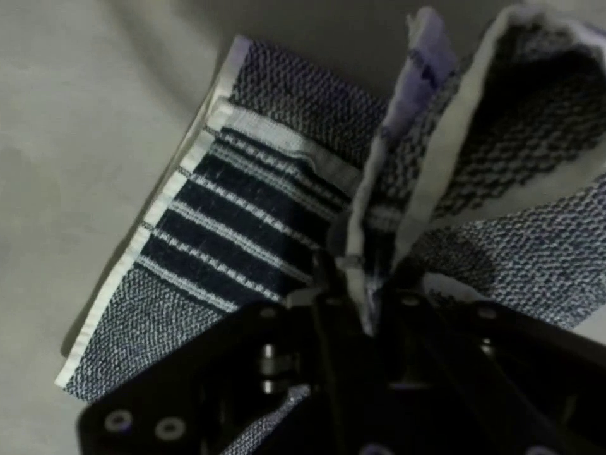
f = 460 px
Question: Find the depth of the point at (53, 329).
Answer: about 290 mm

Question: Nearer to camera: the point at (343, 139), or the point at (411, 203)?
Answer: the point at (411, 203)

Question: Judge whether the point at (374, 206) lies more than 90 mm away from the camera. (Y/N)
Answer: Y

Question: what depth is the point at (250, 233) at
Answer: about 243 mm

